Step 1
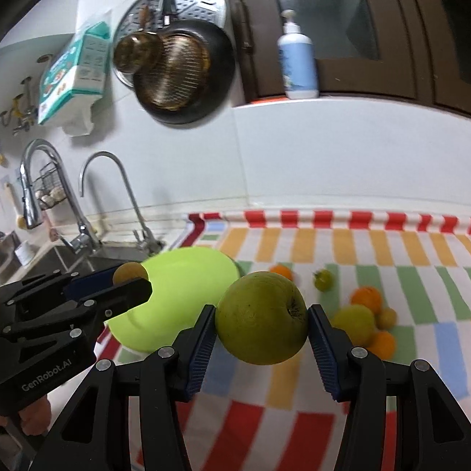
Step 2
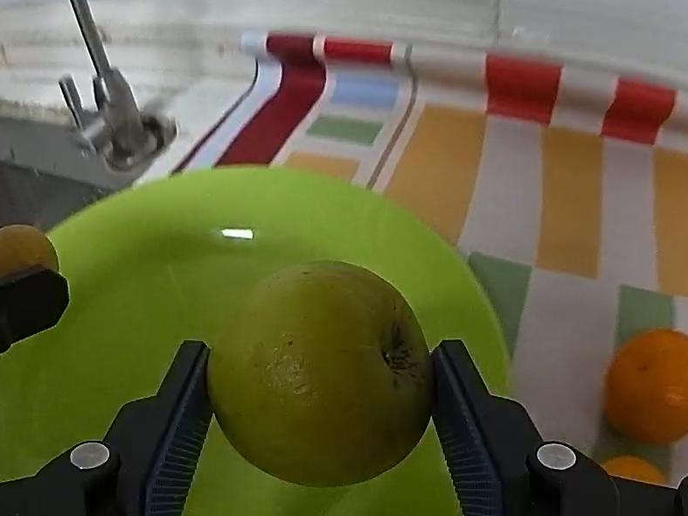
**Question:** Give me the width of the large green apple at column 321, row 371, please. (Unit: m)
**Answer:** 0.045 m

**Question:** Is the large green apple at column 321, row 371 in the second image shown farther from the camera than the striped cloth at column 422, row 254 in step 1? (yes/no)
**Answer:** No

